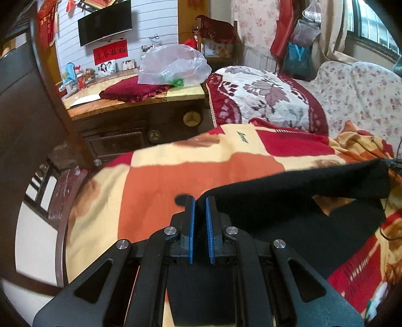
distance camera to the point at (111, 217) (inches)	8.6
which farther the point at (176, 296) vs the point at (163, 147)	point at (163, 147)
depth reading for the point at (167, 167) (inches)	12.1
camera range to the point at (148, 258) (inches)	2.2
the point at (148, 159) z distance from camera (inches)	12.8
